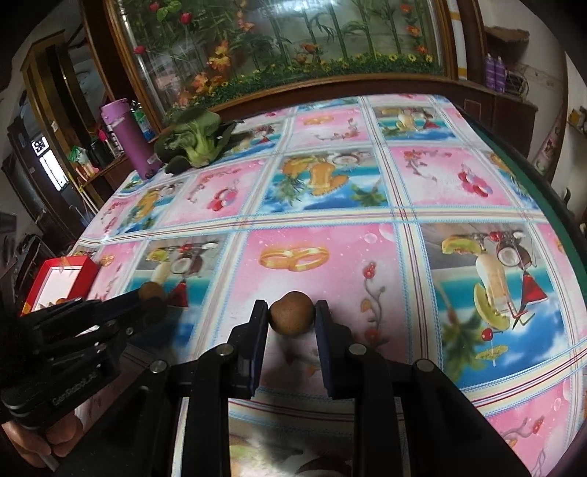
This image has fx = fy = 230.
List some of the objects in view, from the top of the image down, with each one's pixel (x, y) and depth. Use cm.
purple tumbler: [117, 130]; 33.1 cm
green leafy vegetable: [199, 137]; 31.2 cm

